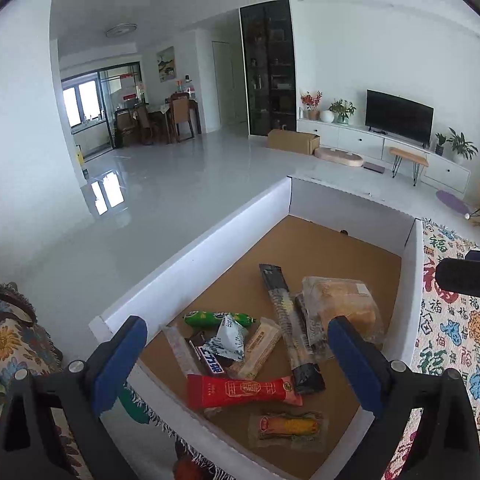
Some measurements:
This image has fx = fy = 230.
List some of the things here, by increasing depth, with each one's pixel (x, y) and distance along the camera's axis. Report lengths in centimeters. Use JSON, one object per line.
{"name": "red snack package", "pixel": [203, 391], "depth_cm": 21.0}
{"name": "white foil snack packet", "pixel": [228, 342], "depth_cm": 25.9}
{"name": "packaged bread", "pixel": [325, 299], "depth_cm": 27.3}
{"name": "white cardboard box", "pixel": [166, 291], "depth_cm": 29.5}
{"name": "green snack package", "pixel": [195, 319], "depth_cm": 31.0}
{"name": "wooden bench", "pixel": [418, 161], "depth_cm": 167.3}
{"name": "black television", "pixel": [409, 119], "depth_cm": 169.6}
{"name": "brown cardboard box", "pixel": [288, 140], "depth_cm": 248.2}

